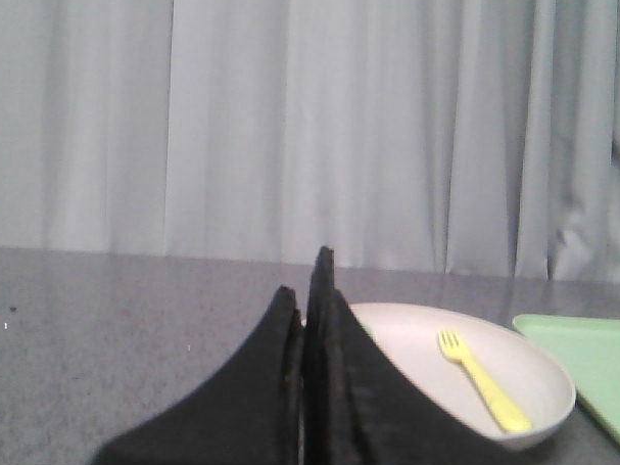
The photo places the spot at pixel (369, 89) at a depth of 743 millimeters.
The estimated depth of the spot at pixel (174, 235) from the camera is 790 millimeters.
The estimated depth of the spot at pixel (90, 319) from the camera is 534 millimeters.
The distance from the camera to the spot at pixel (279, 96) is 749 millimeters.
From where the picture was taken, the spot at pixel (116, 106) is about 750 millimeters away.
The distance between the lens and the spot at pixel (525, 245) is 791 millimeters.
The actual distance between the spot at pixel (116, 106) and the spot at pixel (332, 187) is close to 346 millimeters.
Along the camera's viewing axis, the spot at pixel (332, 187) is 775 millimeters out.
